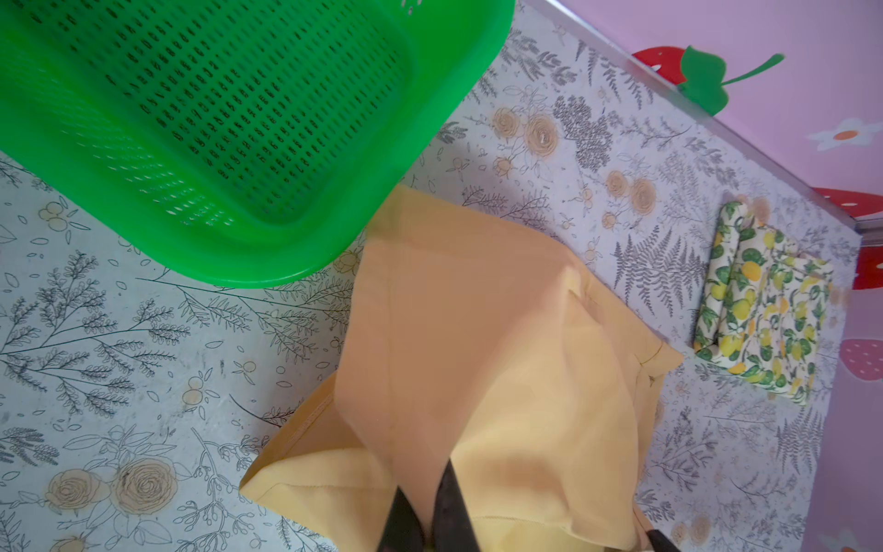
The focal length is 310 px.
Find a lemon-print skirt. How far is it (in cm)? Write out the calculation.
Location: (765, 306)
Endpoints: (745, 381), (783, 233)
Size in the image = sqrt((783 - 745)^2 + (381 - 233)^2) = 153 px
Physical size ≈ 19.3 cm
Distance from the camera = focal length * physical size / size in the image = 310 * 19.3 / 153 = 39.1 cm
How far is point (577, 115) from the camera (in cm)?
31.7
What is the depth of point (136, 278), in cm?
21.4
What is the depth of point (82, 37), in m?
0.198
